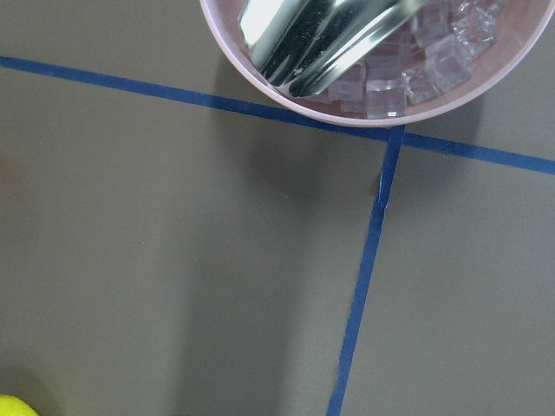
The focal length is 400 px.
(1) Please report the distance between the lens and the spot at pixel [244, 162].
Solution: ~0.322 metres
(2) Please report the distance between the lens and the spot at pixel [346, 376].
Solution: ~0.312 metres
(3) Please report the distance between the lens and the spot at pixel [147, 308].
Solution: ~0.330 metres
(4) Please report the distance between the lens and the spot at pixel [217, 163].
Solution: ~0.324 metres
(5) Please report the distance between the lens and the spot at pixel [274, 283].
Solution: ~0.319 metres
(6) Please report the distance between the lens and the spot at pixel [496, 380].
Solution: ~0.300 metres
